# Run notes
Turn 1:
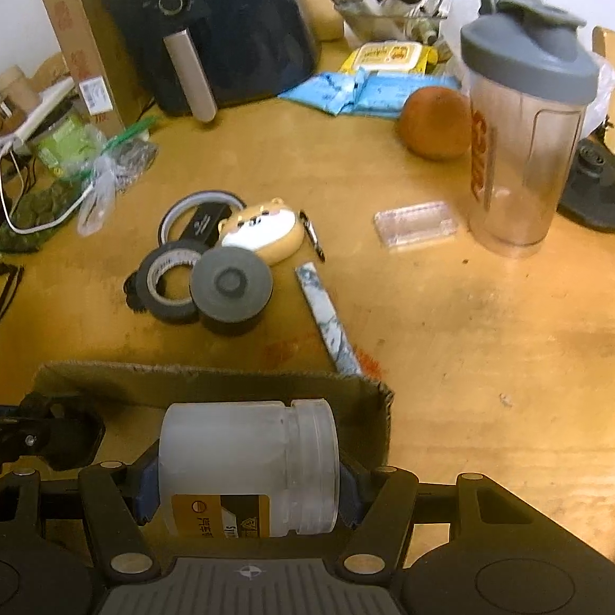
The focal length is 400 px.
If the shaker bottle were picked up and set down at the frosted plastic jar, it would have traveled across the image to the left.
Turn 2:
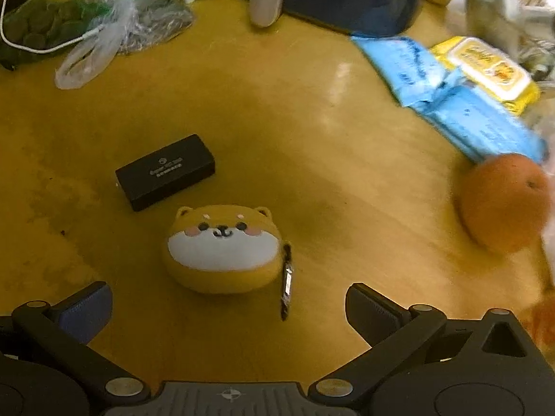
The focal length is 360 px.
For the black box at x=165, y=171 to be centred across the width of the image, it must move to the right.
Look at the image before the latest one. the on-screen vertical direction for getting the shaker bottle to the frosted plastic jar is down
